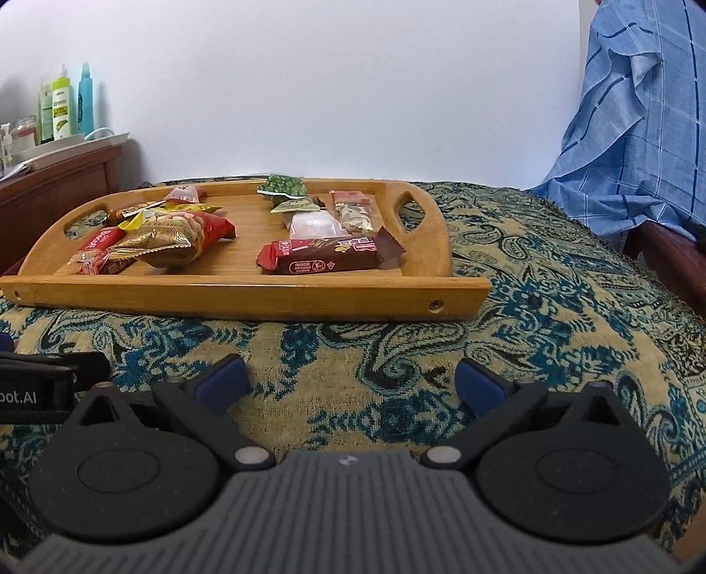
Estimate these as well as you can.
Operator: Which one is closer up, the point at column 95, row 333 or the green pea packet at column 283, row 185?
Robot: point at column 95, row 333
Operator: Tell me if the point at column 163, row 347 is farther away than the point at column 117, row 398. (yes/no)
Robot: yes
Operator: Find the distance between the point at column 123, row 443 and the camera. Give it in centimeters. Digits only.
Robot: 5.0
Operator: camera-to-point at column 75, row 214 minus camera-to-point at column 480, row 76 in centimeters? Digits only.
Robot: -28.7
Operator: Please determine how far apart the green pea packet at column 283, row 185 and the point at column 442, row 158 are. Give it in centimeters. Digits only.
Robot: 43.3
